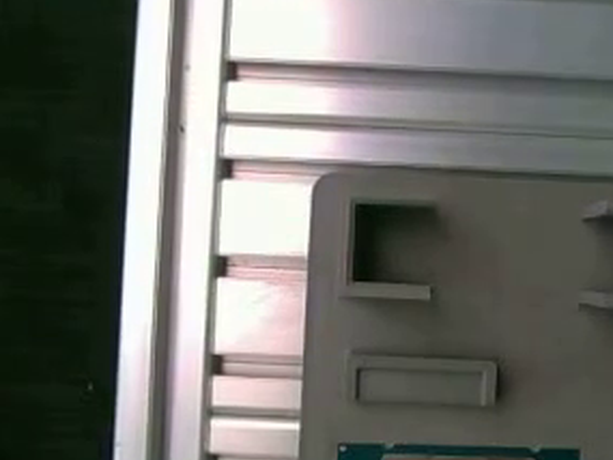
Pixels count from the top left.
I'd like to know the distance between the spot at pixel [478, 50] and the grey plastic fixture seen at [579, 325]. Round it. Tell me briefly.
Approximately 0.12 meters.
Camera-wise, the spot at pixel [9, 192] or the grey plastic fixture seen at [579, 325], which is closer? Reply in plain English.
The grey plastic fixture seen at [579, 325], by the look of it.
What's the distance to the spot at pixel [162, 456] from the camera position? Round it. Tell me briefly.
Approximately 0.36 meters.
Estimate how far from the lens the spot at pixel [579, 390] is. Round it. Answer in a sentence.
I'd estimate 0.33 meters.
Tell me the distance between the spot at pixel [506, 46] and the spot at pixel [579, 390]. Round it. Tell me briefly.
Around 0.14 meters.
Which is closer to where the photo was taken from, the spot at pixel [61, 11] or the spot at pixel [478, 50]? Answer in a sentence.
The spot at pixel [478, 50] is nearer the lens.
